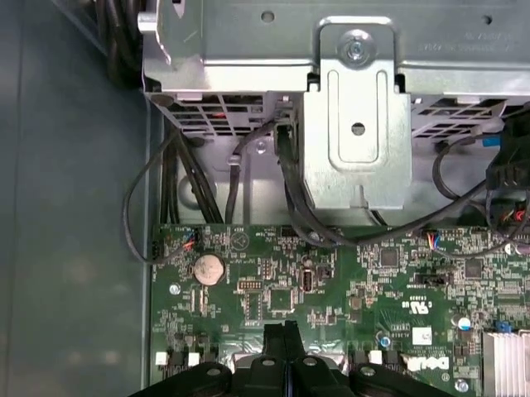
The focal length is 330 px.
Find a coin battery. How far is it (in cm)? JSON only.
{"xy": [209, 266], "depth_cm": 21.8}
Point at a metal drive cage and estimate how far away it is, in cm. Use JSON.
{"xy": [358, 124], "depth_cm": 14.8}
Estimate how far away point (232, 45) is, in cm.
14.7
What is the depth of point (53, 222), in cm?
12.0
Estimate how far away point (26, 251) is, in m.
0.105
